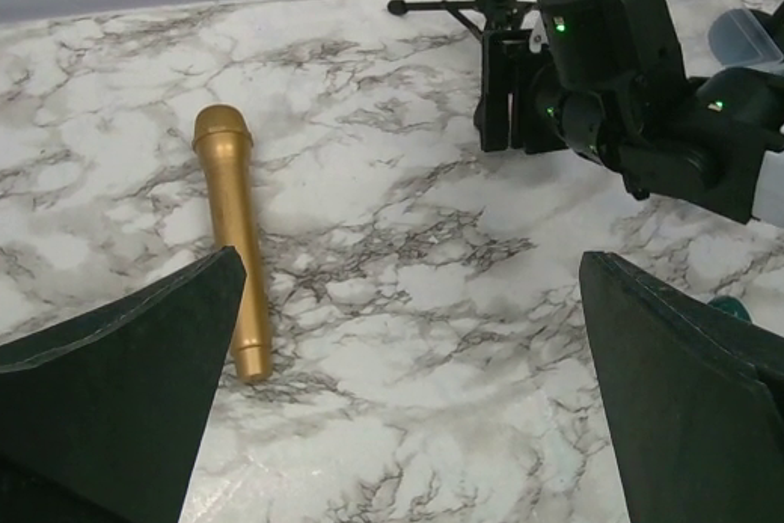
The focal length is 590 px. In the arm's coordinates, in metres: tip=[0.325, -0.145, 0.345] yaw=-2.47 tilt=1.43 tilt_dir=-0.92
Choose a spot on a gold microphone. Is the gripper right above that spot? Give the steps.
Gold microphone: pixel (222, 137)
Where the gripper would land: (368, 458)
Offset right in the picture ≈ -0.137 m
Offset up in the picture ≈ 0.236 m
Picture right, in the arm's axes = (cos(yaw), sin(yaw)) = (cos(-2.47), sin(-2.47)) = (-0.783, -0.622)
Picture up, in the arm's axes = (-sin(yaw), cos(yaw)) = (0.622, -0.783)
Move = offset right × picture right + offset up × picture up = -0.137 × (-0.783, -0.622) + 0.236 × (0.622, -0.783) = (0.254, -0.100) m
New position = tip + move = (0.325, -0.145) + (0.254, -0.100) = (0.579, -0.245) m
Length of the move = √(0.254² + (-0.100)²) = 0.273 m
Lined up (within 0.02 m)? 0.273 ≥ 0.02, so no
